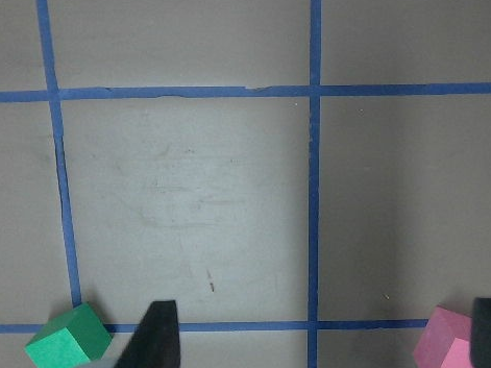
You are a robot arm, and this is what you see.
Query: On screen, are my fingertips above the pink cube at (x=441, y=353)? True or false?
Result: true
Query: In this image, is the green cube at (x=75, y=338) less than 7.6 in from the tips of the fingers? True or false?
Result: false
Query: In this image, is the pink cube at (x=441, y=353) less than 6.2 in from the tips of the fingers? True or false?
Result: false
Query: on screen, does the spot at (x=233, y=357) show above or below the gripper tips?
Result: below
